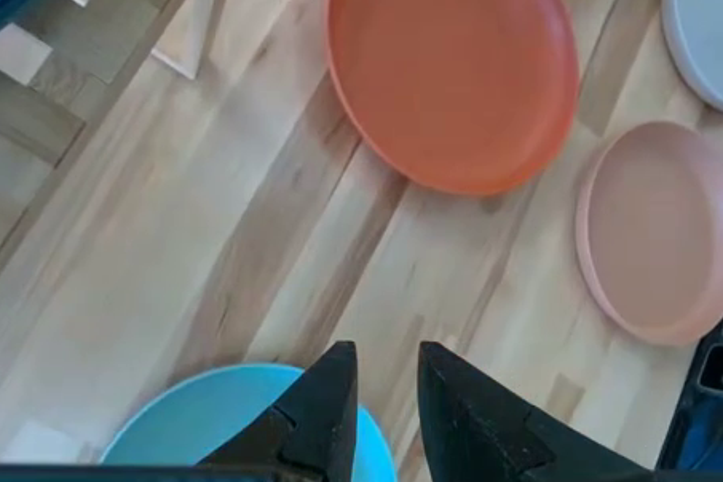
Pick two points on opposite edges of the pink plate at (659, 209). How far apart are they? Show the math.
Actual span ~ 18.7 cm
Edges: (661, 123), (661, 343)
Apparent span = 343 - 123 = 220 px
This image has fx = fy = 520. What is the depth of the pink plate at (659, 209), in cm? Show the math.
Distance = focal length * actual span / apparent span = 520 * 18.7 / 220 = 44.2 cm
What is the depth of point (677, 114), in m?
0.46
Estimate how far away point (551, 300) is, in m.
0.41
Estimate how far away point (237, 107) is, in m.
0.32
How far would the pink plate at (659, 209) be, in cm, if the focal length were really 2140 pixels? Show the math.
Distance = focal length * actual span / apparent span = 2140 * 18.7 / 220 = 181.9 cm
